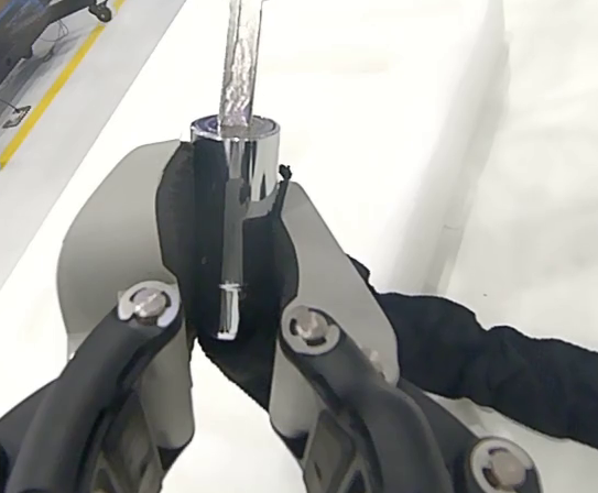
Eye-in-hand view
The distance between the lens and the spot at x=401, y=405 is 81 mm.
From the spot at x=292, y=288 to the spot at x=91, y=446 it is 47 mm.
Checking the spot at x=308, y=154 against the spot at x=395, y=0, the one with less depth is the spot at x=308, y=154.
